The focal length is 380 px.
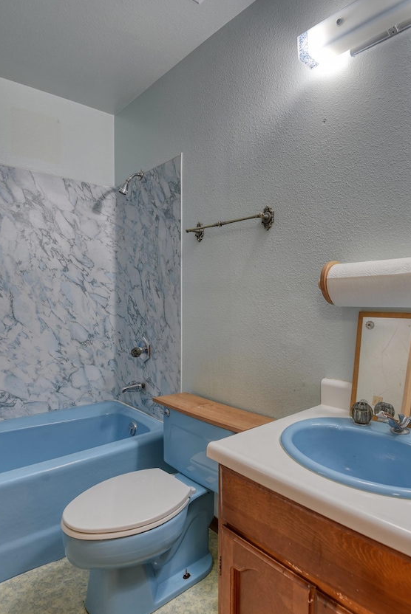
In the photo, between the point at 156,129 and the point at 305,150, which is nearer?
the point at 305,150

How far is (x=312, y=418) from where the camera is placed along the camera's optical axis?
46.5 inches

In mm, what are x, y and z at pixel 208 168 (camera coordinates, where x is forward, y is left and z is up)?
(1872, -18, 696)

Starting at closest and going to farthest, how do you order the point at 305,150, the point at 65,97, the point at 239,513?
the point at 239,513
the point at 305,150
the point at 65,97

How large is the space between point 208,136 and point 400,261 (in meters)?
1.23

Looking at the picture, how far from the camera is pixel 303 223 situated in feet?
4.67

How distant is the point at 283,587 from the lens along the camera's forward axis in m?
0.86

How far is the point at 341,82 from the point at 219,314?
1.07 metres

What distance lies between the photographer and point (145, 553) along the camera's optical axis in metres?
1.36

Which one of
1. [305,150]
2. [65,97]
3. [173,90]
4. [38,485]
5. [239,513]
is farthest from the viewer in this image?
[65,97]

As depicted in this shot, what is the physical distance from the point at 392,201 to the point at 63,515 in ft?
5.05

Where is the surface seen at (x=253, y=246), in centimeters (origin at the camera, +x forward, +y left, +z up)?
(164, -21, 26)

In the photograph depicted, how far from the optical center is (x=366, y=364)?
1204 millimetres

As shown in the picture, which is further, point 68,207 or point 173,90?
point 68,207

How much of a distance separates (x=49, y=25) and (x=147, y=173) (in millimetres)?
859

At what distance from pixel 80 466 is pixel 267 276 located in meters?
1.27

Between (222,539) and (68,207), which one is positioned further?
(68,207)

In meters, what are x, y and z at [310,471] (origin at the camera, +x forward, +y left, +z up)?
(0.84, -0.23, -0.36)

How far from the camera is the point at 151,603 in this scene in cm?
150

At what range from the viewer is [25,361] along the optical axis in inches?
95.7

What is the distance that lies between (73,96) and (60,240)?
37.1 inches

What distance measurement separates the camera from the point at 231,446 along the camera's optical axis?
39.1 inches

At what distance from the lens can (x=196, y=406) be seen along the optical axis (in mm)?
1766
